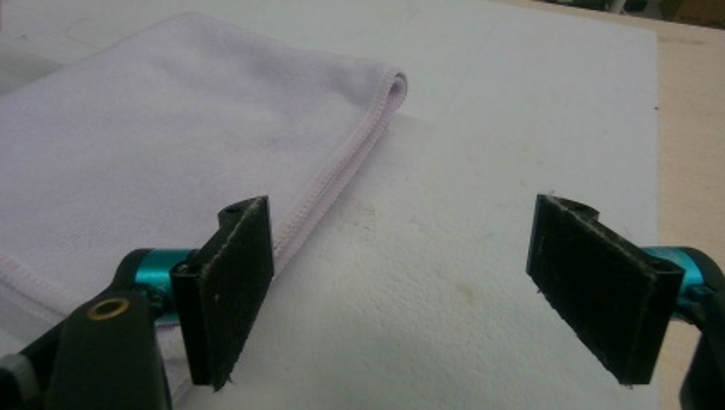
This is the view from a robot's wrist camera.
1. What depth would a depth sensor at the camera report for the surface at column 582, row 93, in cm? Return JSON.
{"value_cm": 25.1}
2. Which is farther away in this picture, the surface at column 525, row 327 or the surface at column 666, row 113? Return JSON.
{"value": "surface at column 666, row 113"}
3. Please tell me the depth of the surface at column 520, row 330 as seen from the camera. In cm, please. Return JSON.
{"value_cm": 14.5}
4. Is the surface at column 544, row 279 farther from the camera than the surface at column 683, row 229, or is it the other way around? Return JSON.
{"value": "surface at column 683, row 229"}
5. Where along the depth axis is the surface at column 532, row 301, counting from the camera, in cm? Return JSON.
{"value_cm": 15.3}
